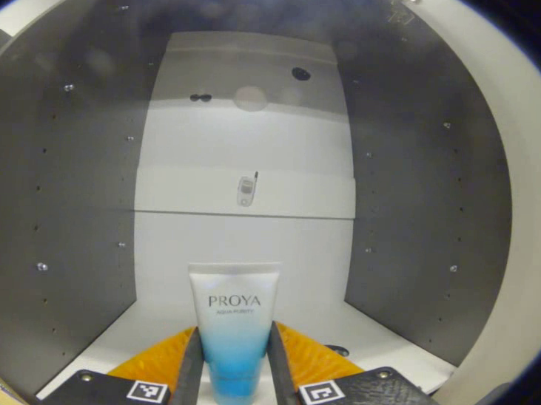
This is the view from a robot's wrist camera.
**I'd like to know which is nearer the camera: point (379, 247) or point (69, 295).**
Point (69, 295) is closer to the camera.

**What's the length of the vector from point (69, 295) to point (217, 61)?**
Estimated: 52.7 cm.

**Estimate the true distance between point (162, 259) and point (397, 75).**
About 49.0 cm apart.

**What's farther from the viewpoint: point (217, 61) or point (400, 287)?**
Looks like point (217, 61).

**What depth does the camera see point (126, 250) at?**
About 30.6 cm from the camera.

**From this vantage point, how far off is point (162, 259)?**
33.8 cm from the camera.

**depth of point (397, 75)**
It's roughly 26.5 cm from the lens.

